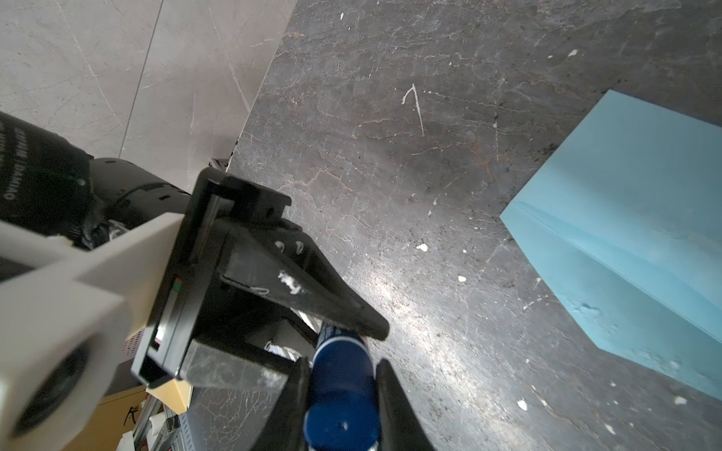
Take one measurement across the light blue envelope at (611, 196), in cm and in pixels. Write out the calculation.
Physical size ≈ 19.3 cm
Opposite edges: (611, 91), (611, 352)
Size in pixels = 352 − 91 = 261 px
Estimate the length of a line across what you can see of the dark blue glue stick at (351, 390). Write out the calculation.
Physical size ≈ 2.0 cm
Opposite edges: (310, 385), (375, 394)
Size in pixels = √((375 − 310)² + (394 − 385)²) = 66 px
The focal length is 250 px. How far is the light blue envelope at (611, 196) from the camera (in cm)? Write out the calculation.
Depth = focal length × physical size ÷ size in pixels = 250 × 19.3 ÷ 261 = 18.5 cm
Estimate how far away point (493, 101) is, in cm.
26.5
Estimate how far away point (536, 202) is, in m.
0.23
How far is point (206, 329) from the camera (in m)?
0.12
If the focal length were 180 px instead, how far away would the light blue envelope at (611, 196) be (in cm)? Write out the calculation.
Depth = focal length × physical size ÷ size in pixels = 180 × 19.3 ÷ 261 = 13.3 cm
